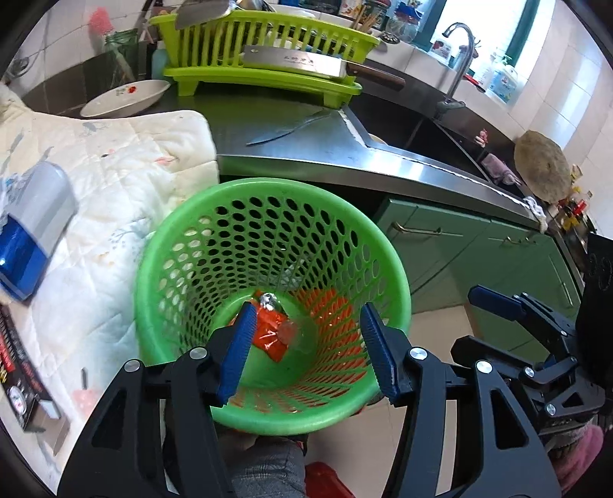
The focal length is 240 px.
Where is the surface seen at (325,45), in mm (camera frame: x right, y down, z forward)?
(29, -353, 300)

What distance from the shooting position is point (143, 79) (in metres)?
0.382

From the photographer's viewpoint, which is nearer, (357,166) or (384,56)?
(357,166)

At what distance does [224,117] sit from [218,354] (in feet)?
1.124

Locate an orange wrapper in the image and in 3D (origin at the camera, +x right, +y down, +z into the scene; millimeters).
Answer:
[268, 337], at (-67, 153, 377)

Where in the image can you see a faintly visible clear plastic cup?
(303,339)

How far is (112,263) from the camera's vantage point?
13.3 cm

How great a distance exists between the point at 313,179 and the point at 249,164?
0.085 metres

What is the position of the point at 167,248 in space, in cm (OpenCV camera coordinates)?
(-14.1, 0.1, 20.7)

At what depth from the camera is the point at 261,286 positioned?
0.432 meters

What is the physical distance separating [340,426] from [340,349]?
0.611 metres

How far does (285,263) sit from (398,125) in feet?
2.162

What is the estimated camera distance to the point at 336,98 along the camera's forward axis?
1.323ft

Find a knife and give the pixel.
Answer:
(287, 130)

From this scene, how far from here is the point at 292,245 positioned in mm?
353

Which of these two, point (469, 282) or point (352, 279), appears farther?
point (469, 282)

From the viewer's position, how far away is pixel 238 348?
0.086m

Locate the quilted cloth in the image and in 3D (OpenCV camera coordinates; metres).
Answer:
[115, 172], at (-0.198, -0.076, 0.173)

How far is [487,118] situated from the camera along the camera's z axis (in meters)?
0.709

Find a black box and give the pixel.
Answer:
[19, 364]

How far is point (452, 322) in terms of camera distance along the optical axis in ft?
3.398

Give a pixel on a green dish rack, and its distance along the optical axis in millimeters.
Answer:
[268, 73], 326 millimeters

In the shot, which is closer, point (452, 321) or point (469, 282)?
point (469, 282)
